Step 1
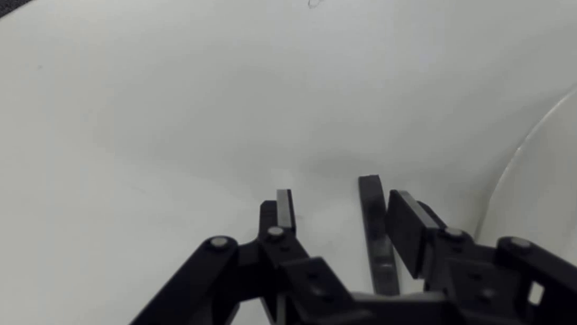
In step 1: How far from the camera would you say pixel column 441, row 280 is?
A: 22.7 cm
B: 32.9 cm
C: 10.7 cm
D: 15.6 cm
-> C: 10.7 cm
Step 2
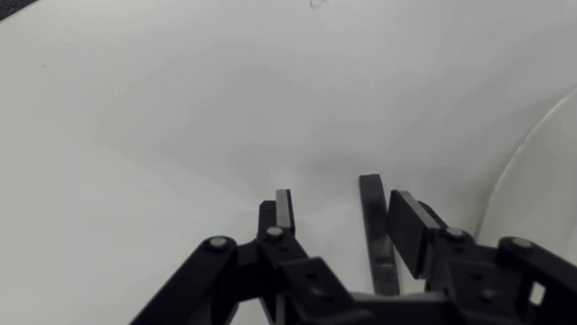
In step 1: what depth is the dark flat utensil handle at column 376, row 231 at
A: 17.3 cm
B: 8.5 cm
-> A: 17.3 cm
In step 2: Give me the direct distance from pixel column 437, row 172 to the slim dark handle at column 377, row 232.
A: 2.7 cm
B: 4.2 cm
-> B: 4.2 cm
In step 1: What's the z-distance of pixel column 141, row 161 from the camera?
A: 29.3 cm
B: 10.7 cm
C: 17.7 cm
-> C: 17.7 cm
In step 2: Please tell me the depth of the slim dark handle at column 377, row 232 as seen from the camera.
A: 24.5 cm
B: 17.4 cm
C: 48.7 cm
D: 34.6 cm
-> B: 17.4 cm
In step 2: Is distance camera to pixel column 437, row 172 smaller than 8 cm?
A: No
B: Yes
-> A: No
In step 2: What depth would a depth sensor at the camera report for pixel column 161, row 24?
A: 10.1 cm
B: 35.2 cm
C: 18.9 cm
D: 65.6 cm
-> C: 18.9 cm
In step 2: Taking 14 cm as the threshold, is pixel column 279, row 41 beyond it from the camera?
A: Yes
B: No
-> A: Yes
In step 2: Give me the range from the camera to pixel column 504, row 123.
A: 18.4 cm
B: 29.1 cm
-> A: 18.4 cm
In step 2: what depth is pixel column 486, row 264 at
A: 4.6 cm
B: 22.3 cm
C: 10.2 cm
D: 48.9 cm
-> C: 10.2 cm
